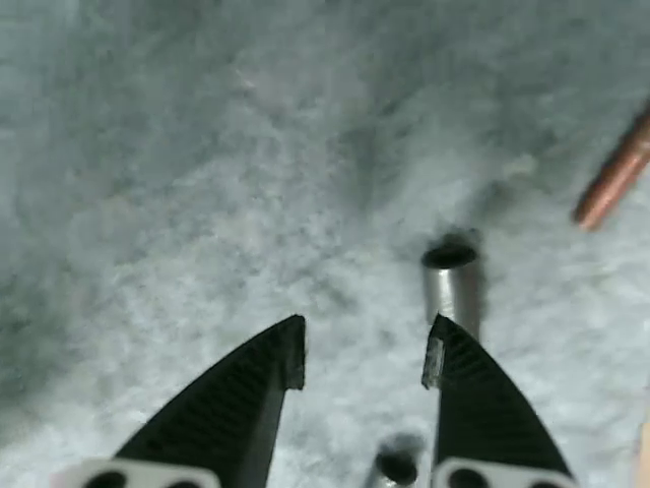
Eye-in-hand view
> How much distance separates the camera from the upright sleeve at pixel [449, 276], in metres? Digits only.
0.143
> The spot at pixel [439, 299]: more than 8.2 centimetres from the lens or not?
Yes
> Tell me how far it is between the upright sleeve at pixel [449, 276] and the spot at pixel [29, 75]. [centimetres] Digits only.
13.3
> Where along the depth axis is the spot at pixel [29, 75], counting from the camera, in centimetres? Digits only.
12.5
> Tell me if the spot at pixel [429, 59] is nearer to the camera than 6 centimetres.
No
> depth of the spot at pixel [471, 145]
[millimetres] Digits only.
139
